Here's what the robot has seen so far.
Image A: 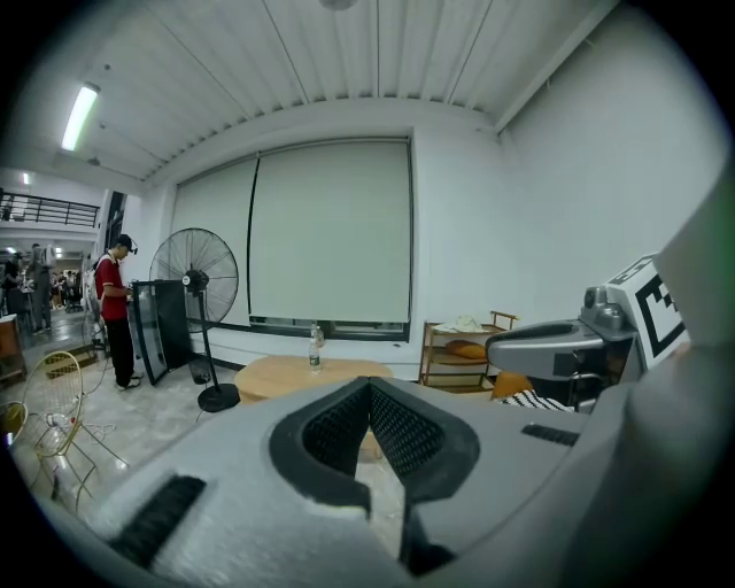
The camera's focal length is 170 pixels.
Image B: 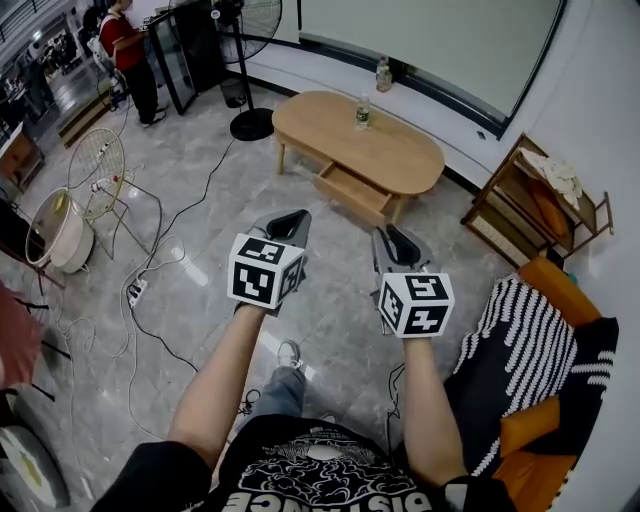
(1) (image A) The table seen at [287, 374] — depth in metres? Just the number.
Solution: 1.02
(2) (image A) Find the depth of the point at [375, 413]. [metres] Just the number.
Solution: 0.09
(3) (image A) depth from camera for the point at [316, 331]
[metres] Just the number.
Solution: 1.62
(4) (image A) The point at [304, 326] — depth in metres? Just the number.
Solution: 1.99
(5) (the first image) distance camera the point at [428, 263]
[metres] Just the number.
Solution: 1.44
